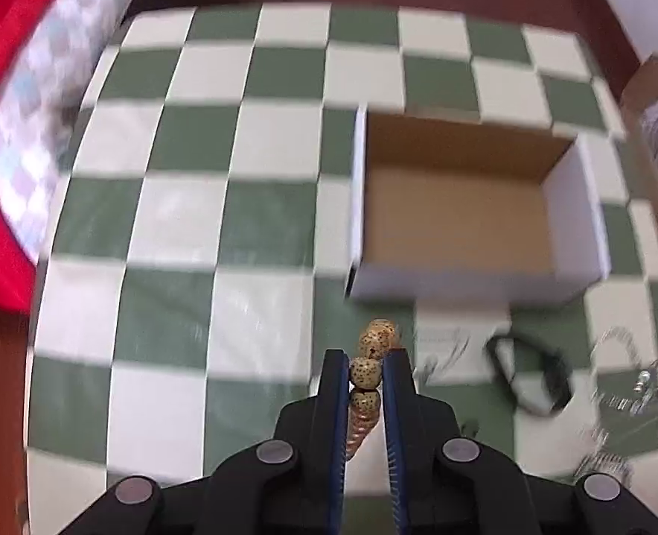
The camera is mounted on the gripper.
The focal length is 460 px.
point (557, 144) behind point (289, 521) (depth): 0.266 metres
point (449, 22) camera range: 0.454 metres
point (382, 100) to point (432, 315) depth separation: 0.067 metres
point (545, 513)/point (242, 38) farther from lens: point (242, 38)
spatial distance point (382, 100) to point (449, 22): 0.155 metres
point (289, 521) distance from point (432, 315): 0.289 metres
